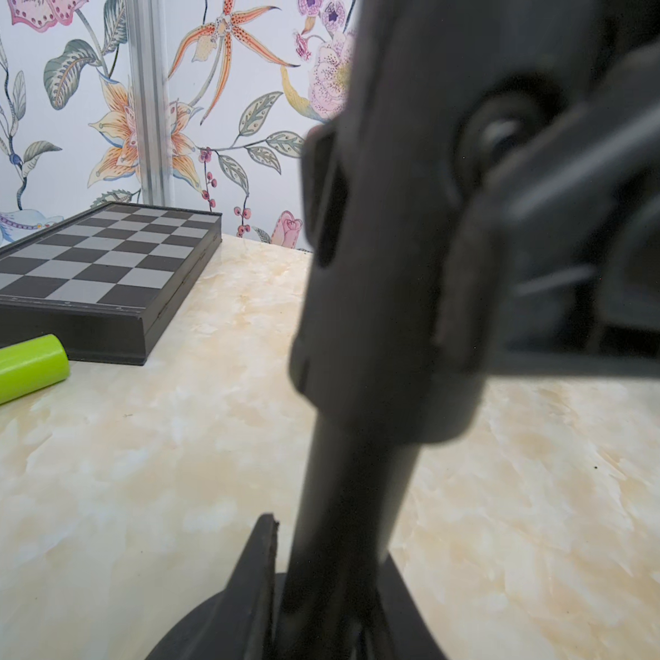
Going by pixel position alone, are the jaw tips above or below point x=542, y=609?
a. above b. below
a. above
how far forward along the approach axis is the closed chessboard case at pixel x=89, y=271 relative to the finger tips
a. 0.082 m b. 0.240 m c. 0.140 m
b. 0.240 m
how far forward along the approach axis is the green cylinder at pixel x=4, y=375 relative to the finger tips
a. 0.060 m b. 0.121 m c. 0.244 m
b. 0.121 m
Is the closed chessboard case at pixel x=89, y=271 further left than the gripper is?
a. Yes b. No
a. Yes
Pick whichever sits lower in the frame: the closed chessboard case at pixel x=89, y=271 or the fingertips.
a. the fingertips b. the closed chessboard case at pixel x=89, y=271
a. the fingertips
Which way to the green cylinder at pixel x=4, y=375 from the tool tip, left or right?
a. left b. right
a. left
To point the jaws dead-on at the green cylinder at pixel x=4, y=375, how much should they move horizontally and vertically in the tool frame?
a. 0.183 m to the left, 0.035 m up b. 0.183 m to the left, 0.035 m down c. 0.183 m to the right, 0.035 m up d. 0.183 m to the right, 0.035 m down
b. 0.183 m to the left, 0.035 m down
